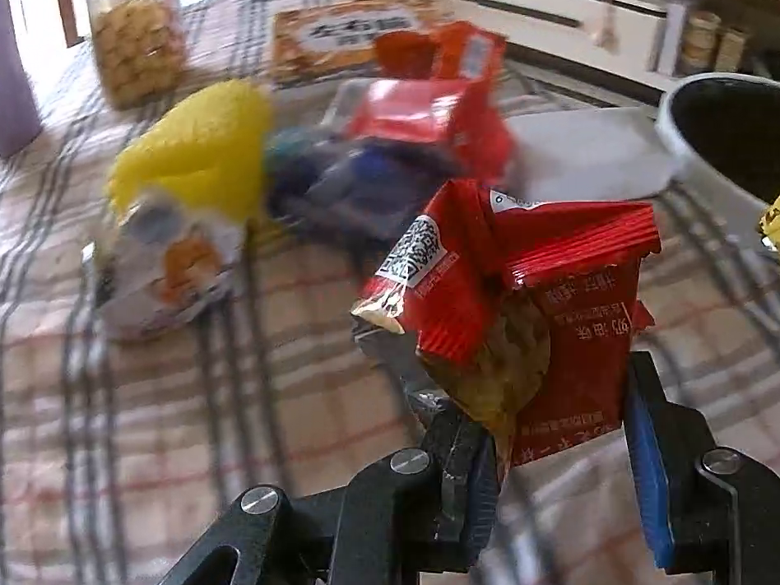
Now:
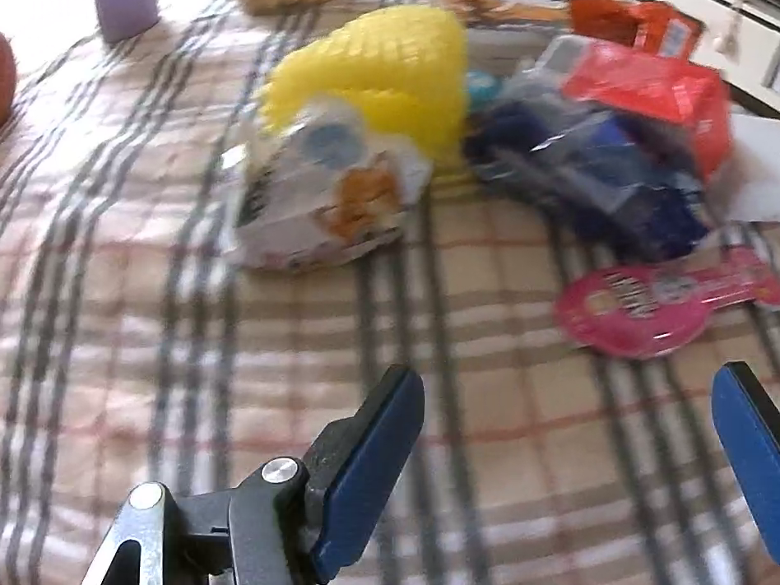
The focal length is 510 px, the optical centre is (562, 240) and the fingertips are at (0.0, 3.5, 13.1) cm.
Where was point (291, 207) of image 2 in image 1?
[132, 285]
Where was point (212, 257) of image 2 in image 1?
[92, 338]
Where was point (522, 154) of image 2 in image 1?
[307, 201]
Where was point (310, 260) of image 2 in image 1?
[156, 326]
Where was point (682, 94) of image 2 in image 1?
[441, 113]
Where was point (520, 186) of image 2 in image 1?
[315, 229]
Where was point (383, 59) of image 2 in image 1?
[186, 142]
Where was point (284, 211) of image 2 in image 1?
[127, 289]
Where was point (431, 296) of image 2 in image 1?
[255, 340]
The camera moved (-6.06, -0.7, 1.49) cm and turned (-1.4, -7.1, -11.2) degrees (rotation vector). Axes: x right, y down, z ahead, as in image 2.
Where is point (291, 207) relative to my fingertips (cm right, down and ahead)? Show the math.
Same point in image 1: (132, 285)
Lens distortion: too large to triangulate
Depth by eye: about 15.3 cm
Right of the camera: about -9.1 cm
Down from the camera: about -1.1 cm
From the fingertips = (right, down, depth) - fingertips = (-9.1, -1.1, 15.3) - (0.0, 3.5, 13.1) = (-9.1, -4.6, 2.2) cm
Between the fingers? no
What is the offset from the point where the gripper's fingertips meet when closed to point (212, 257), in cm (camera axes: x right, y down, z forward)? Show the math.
Same point in image 1: (92, 338)
Lens distortion: too large to triangulate
Depth by eye: about 16.3 cm
Right of the camera: about -13.5 cm
Down from the camera: about 0.7 cm
From the fingertips = (right, down, depth) - fingertips = (-13.5, 0.7, 16.3) - (0.0, 3.5, 13.1) = (-13.5, -2.8, 3.2) cm
Between the fingers? no
